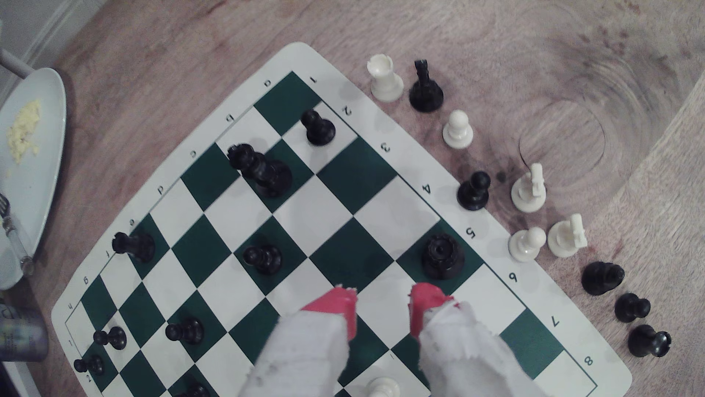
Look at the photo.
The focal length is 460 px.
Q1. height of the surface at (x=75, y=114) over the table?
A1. Approx. 0.0 cm.

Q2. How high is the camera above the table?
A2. Approx. 26.3 cm.

